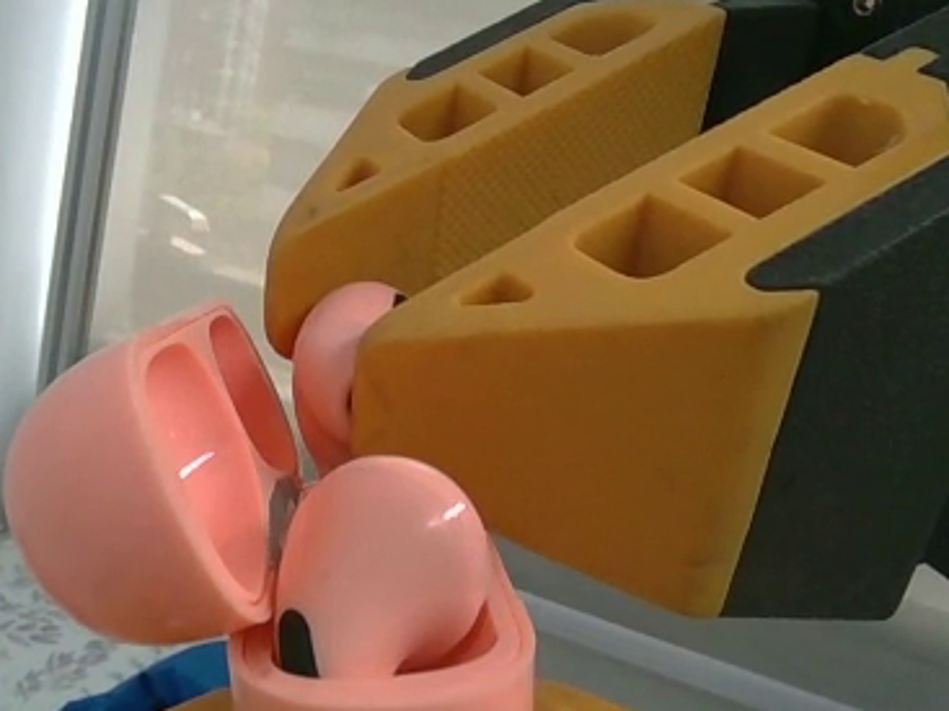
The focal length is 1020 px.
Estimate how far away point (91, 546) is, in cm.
6.6
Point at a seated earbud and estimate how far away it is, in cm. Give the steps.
Pixel: (386, 570)
Edge pixels: (280, 567), (492, 567)
Size in the image = 492 - 280 = 212 px
True size ≈ 1.5 cm
Distance from the camera = focal length · true size / size in the image = 1020 · 1.5 / 212 = 7.2 cm
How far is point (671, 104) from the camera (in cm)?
12.4
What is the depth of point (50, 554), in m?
0.068
